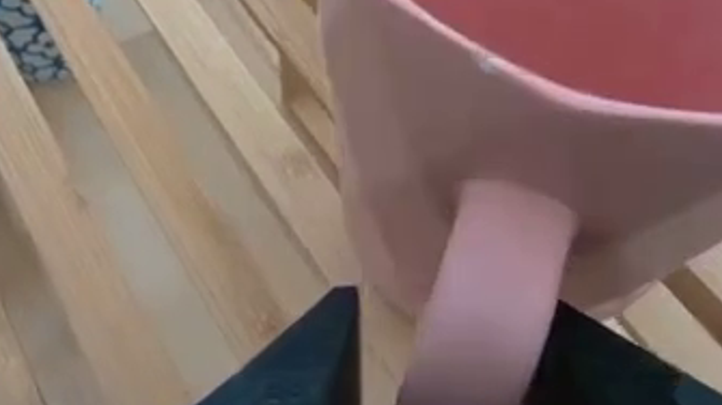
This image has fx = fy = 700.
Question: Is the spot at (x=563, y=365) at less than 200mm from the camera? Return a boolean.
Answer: True

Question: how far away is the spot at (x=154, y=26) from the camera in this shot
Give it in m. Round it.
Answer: 0.21m

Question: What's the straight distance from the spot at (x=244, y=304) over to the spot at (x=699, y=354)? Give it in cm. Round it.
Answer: 11cm

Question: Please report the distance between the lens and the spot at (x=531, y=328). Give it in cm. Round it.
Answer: 8cm

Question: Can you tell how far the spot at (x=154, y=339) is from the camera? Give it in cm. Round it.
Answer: 16cm

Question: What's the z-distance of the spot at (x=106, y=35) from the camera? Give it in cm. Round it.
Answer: 20cm

